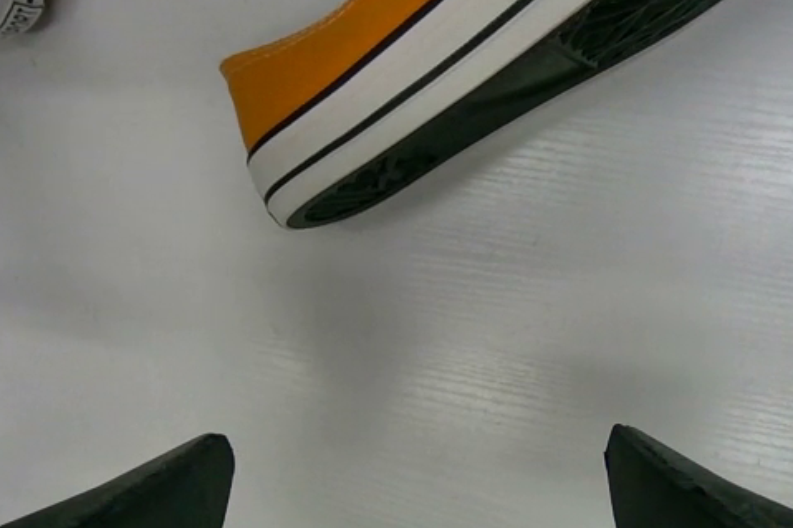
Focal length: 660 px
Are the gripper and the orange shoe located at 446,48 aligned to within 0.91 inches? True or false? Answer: False
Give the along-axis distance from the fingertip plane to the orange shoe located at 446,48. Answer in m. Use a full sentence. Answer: The gripper's remaining advance to be level with the orange shoe located at 446,48 is 0.108 metres.
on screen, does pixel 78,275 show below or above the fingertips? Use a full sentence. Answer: In the image, pixel 78,275 is above the fingertips.
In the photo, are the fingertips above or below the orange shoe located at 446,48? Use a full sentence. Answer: The fingertips appear below the orange shoe located at 446,48 in the photo.
